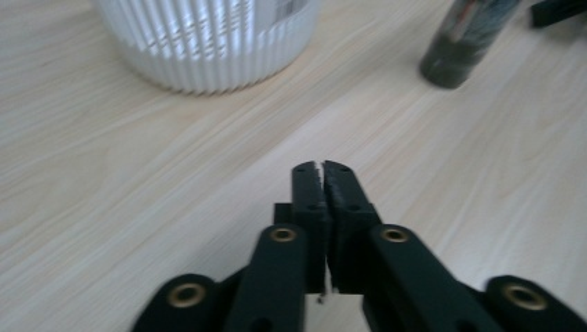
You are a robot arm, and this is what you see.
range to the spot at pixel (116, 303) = 0.13 m.
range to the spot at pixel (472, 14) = 0.19 m.
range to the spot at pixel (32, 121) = 0.18 m.
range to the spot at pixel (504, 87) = 0.24 m.
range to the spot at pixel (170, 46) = 0.16 m.
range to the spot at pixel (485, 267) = 0.16 m.
